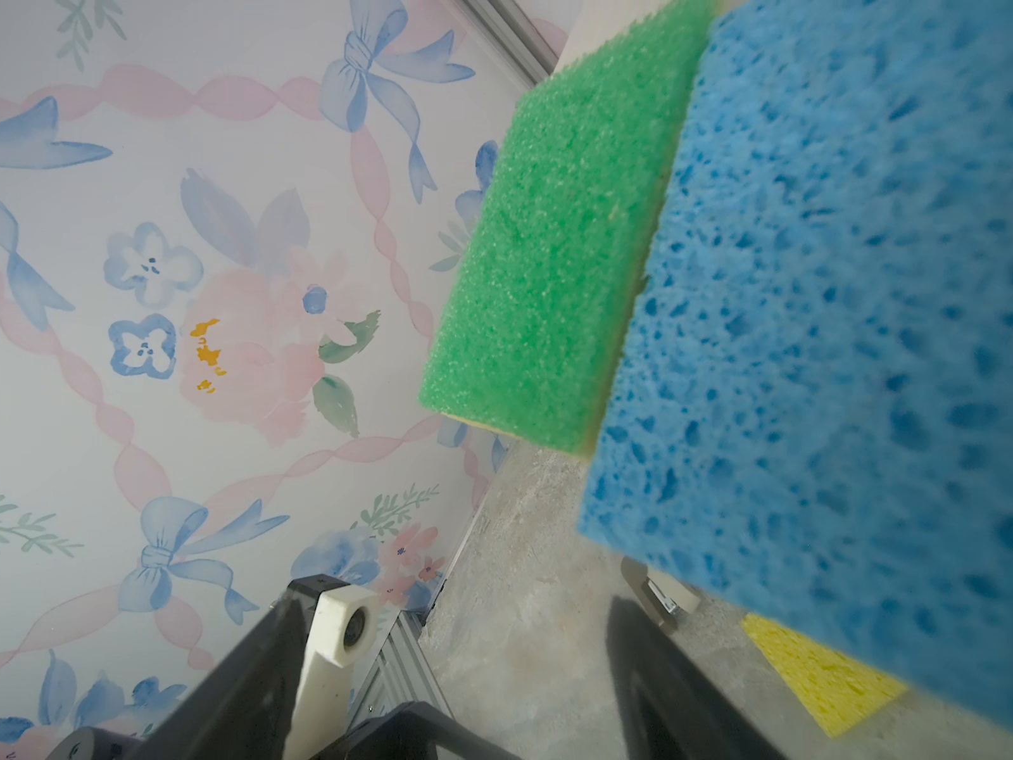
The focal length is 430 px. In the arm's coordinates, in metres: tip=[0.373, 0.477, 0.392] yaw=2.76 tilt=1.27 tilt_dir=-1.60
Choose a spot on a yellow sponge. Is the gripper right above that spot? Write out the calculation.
Yellow sponge: at (843, 692)
Spot straight below the gripper: (844, 688)
Error right in the picture ≈ -0.001 m
Error up in the picture ≈ -0.002 m
Picture right, in the arm's axes = (cos(yaw), sin(yaw)) = (cos(2.76), sin(2.76)) = (-0.928, 0.372)
Picture up, in the arm's axes = (-sin(yaw), cos(yaw)) = (-0.372, -0.928)
Move = error right · picture right + error up · picture up = -0.001 · (-0.928, 0.372) + (-0.002) · (-0.372, -0.928) = (0.002, 0.001) m
Target = tip + move = (0.373, 0.477) + (0.002, 0.001) = (0.375, 0.478) m
Distance to move = √(0.002² + 0.001²) = 0.002 m
Lined up (within 0.02 m)? 0.002 < 0.02, so yes
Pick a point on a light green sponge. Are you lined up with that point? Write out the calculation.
Light green sponge: at (527, 349)
Spot straight below the gripper: (844, 688)
Error right in the picture ≈ 0.029 m (as if seen from straight overhead; perspective puts the point's pixel left of the landing spot)
Error up in the picture ≈ 0.058 m
Picture right, in the arm's axes = (cos(yaw), sin(yaw)) = (cos(2.76), sin(2.76)) = (-0.928, 0.372)
Picture up, in the arm's axes = (-sin(yaw), cos(yaw)) = (-0.372, -0.928)
Move = error right · picture right + error up · picture up = 0.029 · (-0.928, 0.372) + 0.058 · (-0.372, -0.928) = (-0.048, -0.043) m
Target = tip + move = (0.373, 0.477) + (-0.048, -0.043) = (0.325, 0.434) m
Distance to move = √((-0.048)² + (-0.043)²) = 0.064 m
Lined up (within 0.02 m)? 0.064 ≥ 0.02, so no
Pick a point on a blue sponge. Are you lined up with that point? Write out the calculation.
Blue sponge: at (843, 463)
Spot straight below the gripper: (844, 688)
Error right in the picture ≈ 0.076 m
Error up in the picture ≈ 0.010 m
Picture right, in the arm's axes = (cos(yaw), sin(yaw)) = (cos(2.76), sin(2.76)) = (-0.928, 0.372)
Picture up, in the arm's axes = (-sin(yaw), cos(yaw)) = (-0.372, -0.928)
Move = error right · picture right + error up · picture up = 0.076 · (-0.928, 0.372) + 0.010 · (-0.372, -0.928) = (-0.074, 0.019) m
Target = tip + move = (0.373, 0.477) + (-0.074, 0.019) = (0.299, 0.496) m
Distance to move = √((-0.074)² + 0.019²) = 0.076 m
Lined up (within 0.02 m)? 0.076 ≥ 0.02, so no
